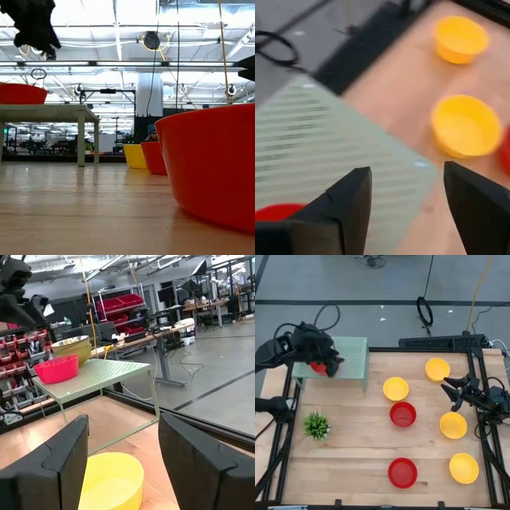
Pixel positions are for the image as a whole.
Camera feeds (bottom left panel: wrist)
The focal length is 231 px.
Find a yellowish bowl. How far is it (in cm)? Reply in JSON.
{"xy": [71, 347], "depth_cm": 66.3}
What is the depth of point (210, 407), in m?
2.134
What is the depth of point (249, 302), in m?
4.384
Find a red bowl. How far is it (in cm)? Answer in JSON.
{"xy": [57, 367], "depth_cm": 54.7}
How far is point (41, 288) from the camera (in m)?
4.225
